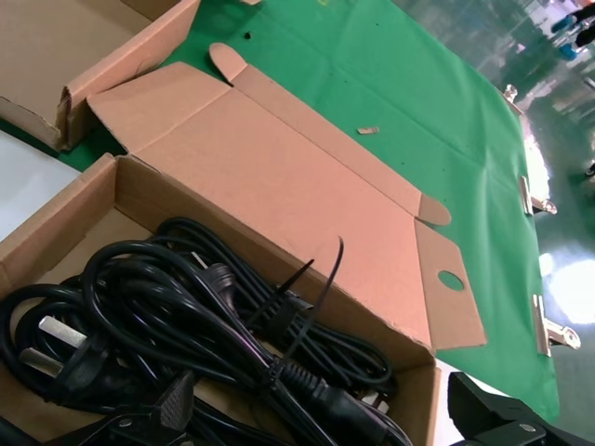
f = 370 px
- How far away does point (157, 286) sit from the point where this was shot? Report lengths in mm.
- ~171 millimeters
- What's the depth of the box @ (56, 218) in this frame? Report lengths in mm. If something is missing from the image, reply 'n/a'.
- ~175 millimeters
